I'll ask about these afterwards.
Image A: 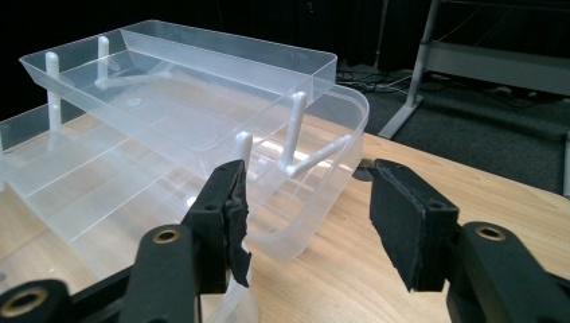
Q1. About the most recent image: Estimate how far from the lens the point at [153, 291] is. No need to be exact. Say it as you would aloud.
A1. Five centimetres.

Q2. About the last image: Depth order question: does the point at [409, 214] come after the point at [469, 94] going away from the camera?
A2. No.

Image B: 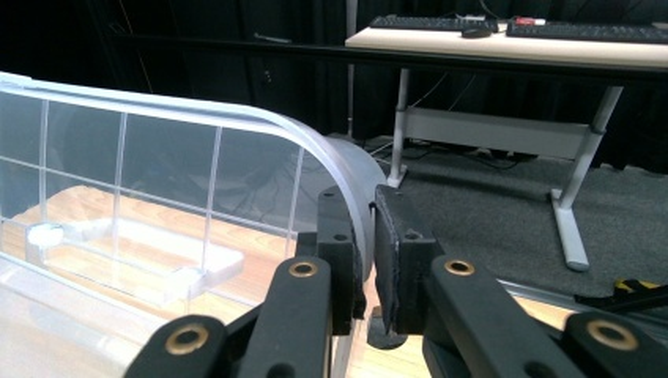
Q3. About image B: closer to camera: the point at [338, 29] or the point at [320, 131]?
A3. The point at [338, 29].

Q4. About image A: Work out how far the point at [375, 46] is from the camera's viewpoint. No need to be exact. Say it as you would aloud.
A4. Two hundred five centimetres.

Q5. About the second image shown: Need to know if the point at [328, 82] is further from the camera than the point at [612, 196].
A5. Yes.

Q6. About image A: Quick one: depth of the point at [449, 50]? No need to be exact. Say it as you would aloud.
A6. One hundred forty-five centimetres.

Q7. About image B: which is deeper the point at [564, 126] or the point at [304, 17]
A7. The point at [304, 17].

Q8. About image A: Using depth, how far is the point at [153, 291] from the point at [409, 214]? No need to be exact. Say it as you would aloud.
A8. Six centimetres.

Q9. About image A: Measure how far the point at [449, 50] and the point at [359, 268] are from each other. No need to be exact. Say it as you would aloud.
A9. One hundred fifty-two centimetres.

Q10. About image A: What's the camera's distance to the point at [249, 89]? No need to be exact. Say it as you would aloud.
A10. Thirty centimetres.

